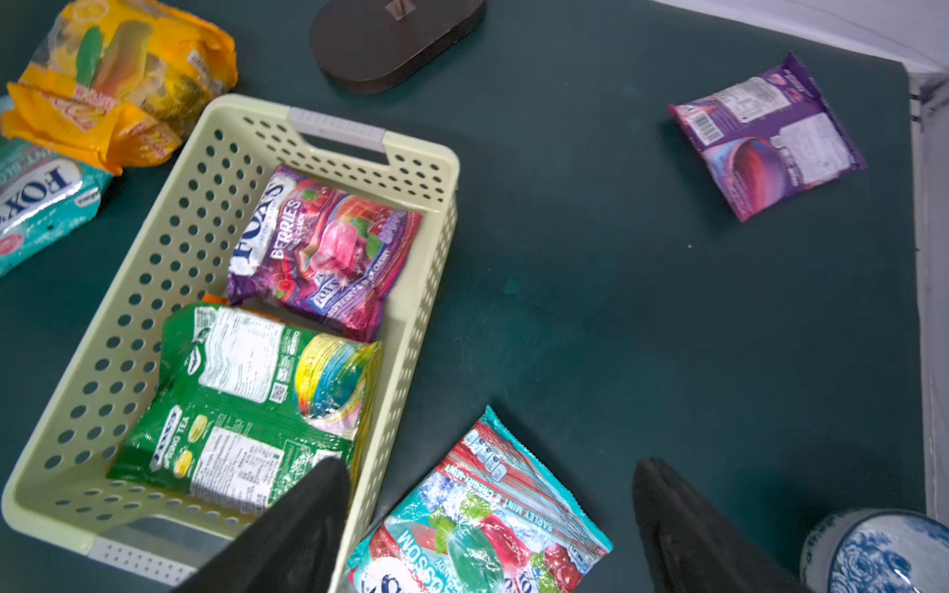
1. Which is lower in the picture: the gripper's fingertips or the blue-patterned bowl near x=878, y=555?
the blue-patterned bowl near x=878, y=555
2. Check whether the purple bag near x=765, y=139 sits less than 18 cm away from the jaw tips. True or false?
false
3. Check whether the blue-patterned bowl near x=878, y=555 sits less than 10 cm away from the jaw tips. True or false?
false
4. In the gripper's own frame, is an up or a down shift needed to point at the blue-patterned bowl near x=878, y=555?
down
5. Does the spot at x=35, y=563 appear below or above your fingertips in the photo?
below
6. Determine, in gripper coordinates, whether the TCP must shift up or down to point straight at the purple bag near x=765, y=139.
up
